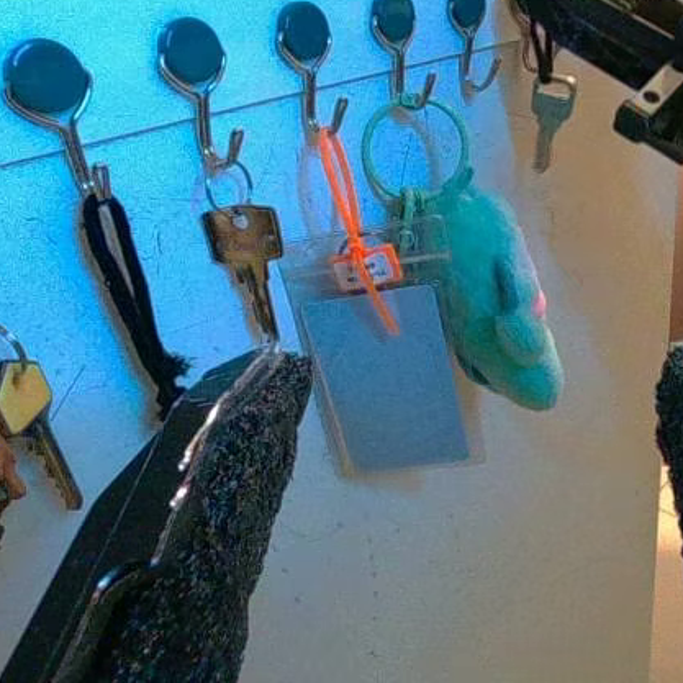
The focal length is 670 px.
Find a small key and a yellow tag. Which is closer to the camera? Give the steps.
Small key: pixel (244, 236), depth ≈ 21.4 cm
Yellow tag: pixel (23, 395), depth ≈ 16.6 cm
Depths: 16.6 < 21.4
Answer: yellow tag
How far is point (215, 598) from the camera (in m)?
0.077
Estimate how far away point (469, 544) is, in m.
0.352
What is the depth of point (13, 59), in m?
0.157
